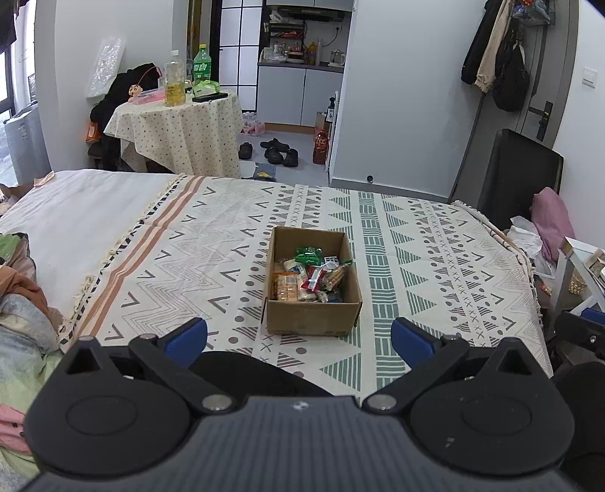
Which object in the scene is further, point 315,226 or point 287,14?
point 287,14

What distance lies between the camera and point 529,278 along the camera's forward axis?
2.029ft

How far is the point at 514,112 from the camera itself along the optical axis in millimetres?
1046

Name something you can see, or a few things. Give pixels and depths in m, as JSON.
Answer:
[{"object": "patterned bedspread", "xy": [435, 265], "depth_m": 0.662}]

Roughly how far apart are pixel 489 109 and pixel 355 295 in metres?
1.674

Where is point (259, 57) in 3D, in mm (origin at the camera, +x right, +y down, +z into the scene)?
(-461, -2220, 2641)

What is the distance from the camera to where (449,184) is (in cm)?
179.7

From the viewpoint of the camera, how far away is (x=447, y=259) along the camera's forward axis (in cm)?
68.1

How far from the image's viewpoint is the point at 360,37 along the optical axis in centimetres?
128.4

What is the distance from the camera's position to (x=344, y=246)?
56.7 centimetres

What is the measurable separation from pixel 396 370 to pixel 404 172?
5.432 feet

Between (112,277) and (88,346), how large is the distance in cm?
57.6

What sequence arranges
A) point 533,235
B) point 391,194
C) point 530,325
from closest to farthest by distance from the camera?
point 530,325 < point 533,235 < point 391,194

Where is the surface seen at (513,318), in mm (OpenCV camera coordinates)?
(513, 158, 515)

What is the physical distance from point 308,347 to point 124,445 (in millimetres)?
448

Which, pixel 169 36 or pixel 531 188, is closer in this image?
pixel 531 188

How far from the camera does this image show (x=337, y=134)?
172.8cm

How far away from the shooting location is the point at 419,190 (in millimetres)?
1866
